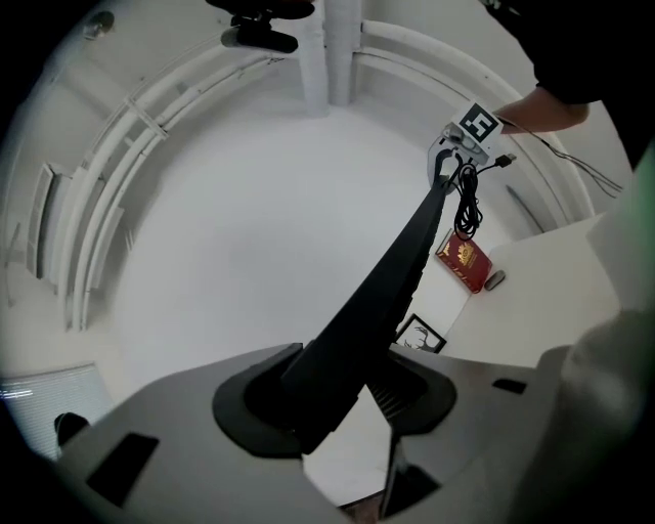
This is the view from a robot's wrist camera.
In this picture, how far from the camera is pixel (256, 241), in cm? The depth is 63.0cm.
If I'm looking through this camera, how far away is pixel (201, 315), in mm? About 597mm from the camera.
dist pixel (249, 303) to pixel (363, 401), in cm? About 65.1cm apart.
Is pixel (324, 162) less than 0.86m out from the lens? yep
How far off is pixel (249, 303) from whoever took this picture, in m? That's 0.598m.
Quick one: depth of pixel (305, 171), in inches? Somewhere near 26.3in.
